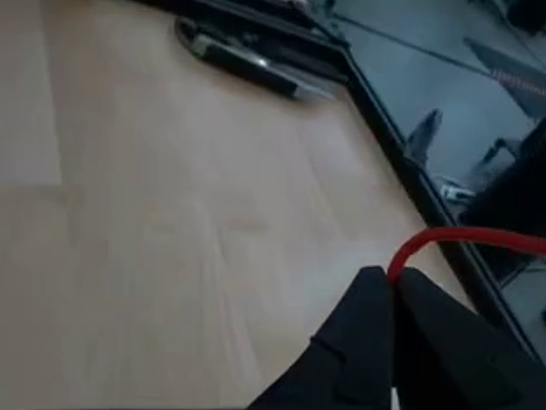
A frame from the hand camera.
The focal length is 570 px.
The camera depth at pixel (191,211) is 362 millimetres.
Of pixel (311,21) and pixel (32,341), the more distant from the viewpoint is pixel (311,21).
Taking depth into account, pixel (311,21) and pixel (379,239) are 298 millimetres apart.
From the viewpoint of this photo, pixel (532,14) is 4722 millimetres away.
In the comparison between pixel (379,239) and pixel (273,79), the closer to the camera is pixel (379,239).
The distance from pixel (236,112) to pixel (32,341) is 256 millimetres.
